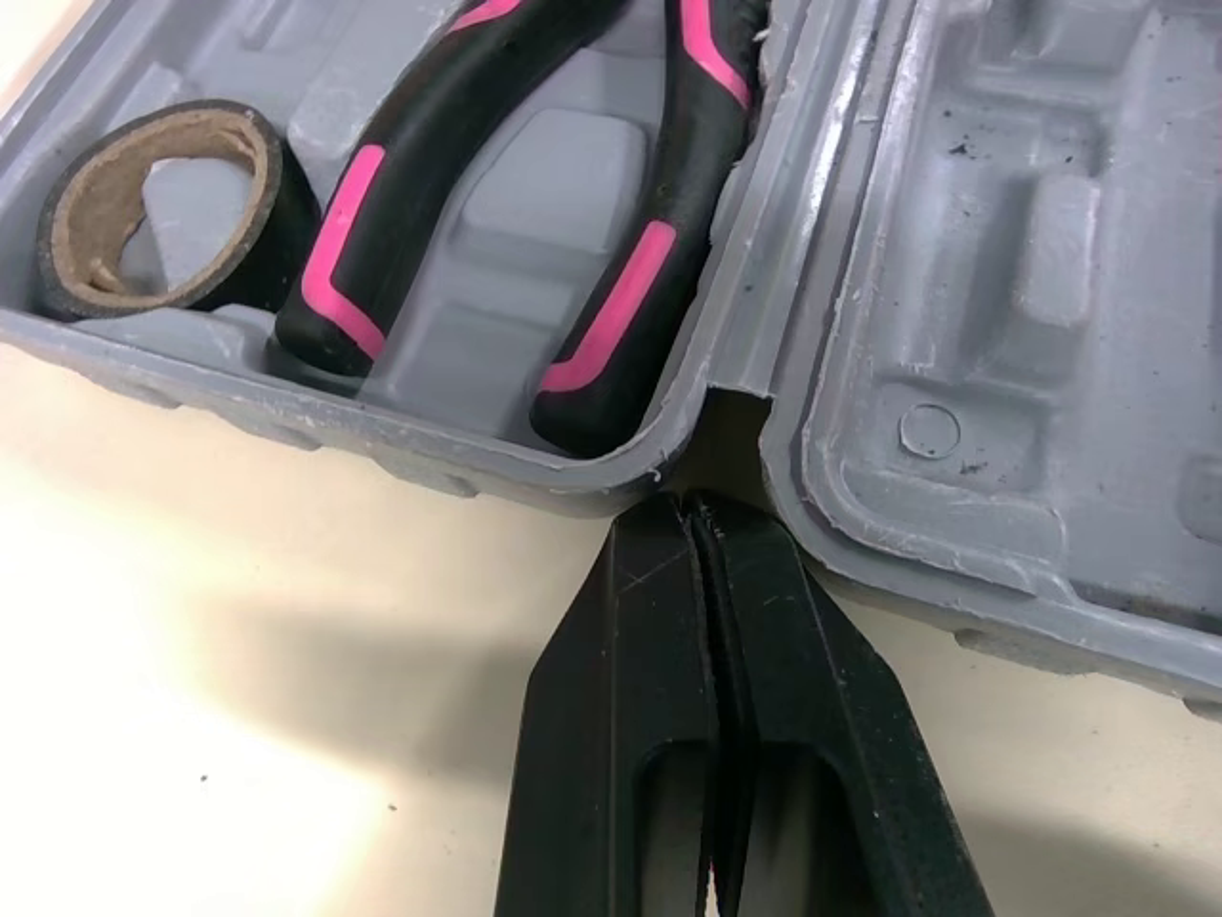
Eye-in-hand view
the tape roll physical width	4.3 centimeters.
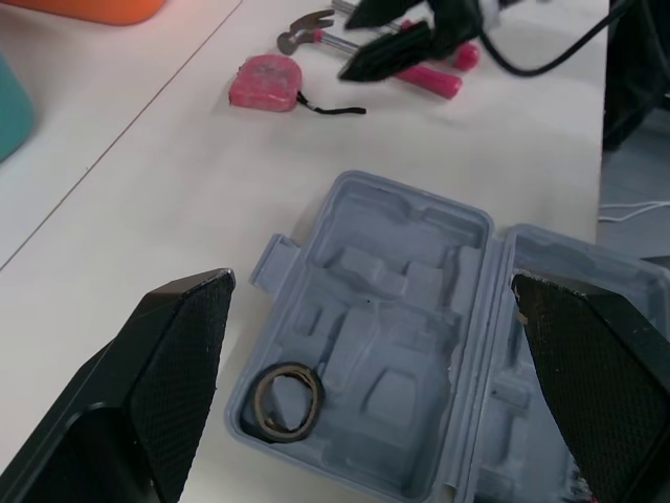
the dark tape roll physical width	4.1 centimeters.
